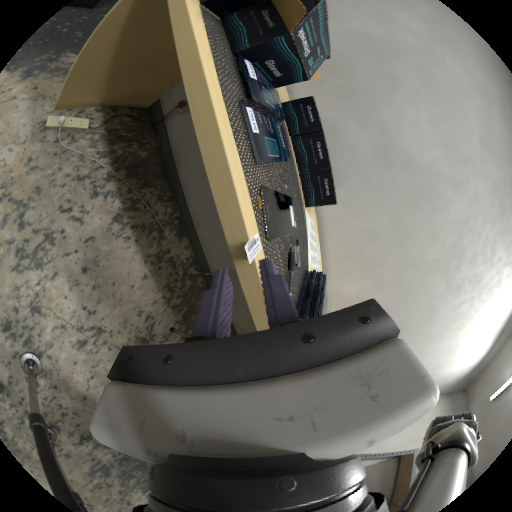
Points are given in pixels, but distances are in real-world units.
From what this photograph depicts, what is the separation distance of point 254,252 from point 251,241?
0.043ft

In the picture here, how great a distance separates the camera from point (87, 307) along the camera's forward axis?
1.719 feet

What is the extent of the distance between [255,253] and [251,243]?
14 millimetres

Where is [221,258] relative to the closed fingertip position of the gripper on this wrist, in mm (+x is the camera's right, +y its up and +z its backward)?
(-191, 0, -932)

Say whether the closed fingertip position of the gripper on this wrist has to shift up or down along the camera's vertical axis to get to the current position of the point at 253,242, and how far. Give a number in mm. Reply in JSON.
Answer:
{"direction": "up", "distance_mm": 29}

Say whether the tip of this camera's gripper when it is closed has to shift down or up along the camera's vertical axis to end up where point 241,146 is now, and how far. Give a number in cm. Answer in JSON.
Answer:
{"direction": "up", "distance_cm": 13.8}

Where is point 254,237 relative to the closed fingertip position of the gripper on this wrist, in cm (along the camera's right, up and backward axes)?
(0.7, 3.5, -5.6)

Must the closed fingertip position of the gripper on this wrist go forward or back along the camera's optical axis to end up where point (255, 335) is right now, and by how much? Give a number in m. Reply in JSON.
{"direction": "back", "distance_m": 0.090}

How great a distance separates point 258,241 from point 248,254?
0.03m

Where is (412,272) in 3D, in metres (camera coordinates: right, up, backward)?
(0.756, -0.080, -0.695)

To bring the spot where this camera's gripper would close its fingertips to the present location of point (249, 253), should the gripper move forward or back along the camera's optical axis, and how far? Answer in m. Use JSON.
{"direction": "forward", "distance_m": 0.042}

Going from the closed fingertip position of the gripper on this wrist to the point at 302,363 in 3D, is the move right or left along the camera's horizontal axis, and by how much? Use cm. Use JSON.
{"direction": "right", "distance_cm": 2.2}

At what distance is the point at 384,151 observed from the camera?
53.7 centimetres

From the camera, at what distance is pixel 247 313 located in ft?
4.03

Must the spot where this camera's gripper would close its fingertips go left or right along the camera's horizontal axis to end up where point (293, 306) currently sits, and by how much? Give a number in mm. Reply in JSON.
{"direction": "right", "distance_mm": 27}

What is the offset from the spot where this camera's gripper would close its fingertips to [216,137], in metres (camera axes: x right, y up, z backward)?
(-0.030, 0.130, -0.005)

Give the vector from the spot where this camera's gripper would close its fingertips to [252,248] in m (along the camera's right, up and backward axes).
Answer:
(0.005, 0.023, -0.050)

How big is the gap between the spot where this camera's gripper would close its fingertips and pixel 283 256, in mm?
156

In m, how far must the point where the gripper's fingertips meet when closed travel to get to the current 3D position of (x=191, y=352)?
0.10

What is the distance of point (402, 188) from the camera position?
0.57m
